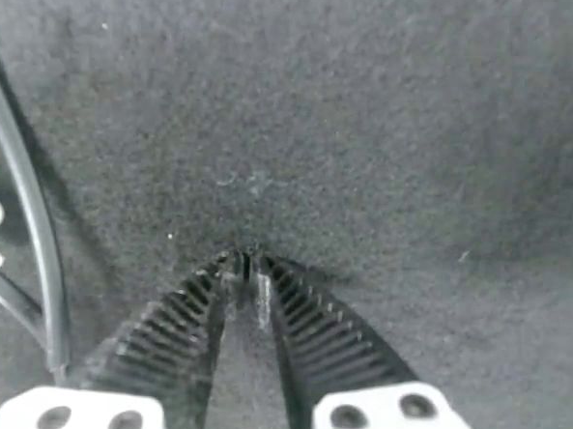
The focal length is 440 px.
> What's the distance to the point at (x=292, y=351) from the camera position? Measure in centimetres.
Around 9.1 centimetres.
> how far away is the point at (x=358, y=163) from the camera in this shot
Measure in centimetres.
The camera is 9.9 centimetres from the point at (x=358, y=163).
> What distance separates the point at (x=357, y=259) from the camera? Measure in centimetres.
About 11.4 centimetres from the camera.
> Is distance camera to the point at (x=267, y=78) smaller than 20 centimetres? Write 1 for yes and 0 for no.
1
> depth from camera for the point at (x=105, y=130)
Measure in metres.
The camera is 0.098 metres from the point at (x=105, y=130).
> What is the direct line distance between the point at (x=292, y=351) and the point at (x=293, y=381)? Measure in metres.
About 0.006 metres, straight-line.
